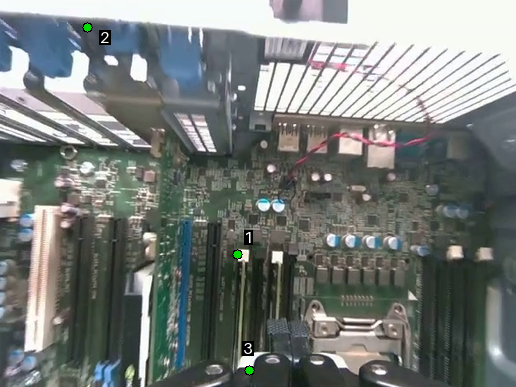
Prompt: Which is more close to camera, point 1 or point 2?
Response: point 2

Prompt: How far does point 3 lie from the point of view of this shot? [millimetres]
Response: 109 mm

